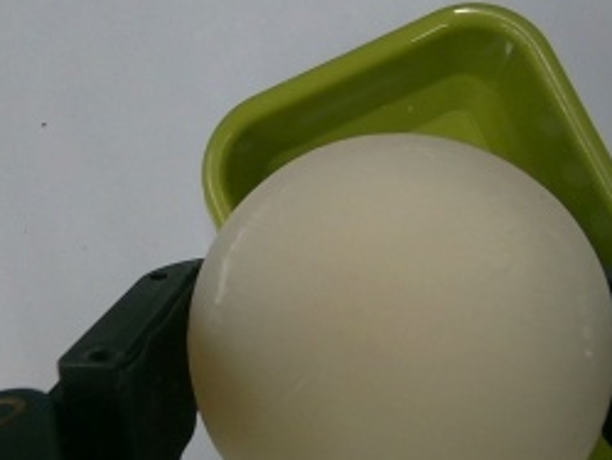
How much distance separates the camera from point (185, 20)?
186 mm
Along the viewing direction, how far away is point (566, 20)?
162 mm
Which is closer: point (274, 276), point (94, 306)?
point (274, 276)
Distance from camera: which is greater, point (156, 345) or point (586, 65)?
point (586, 65)
Estimate how far from the lens point (399, 355) is.
72 mm
how far is point (156, 345) from point (274, 276) in real life
18 mm
what is distance between point (94, 306) and point (399, 355)
131 mm
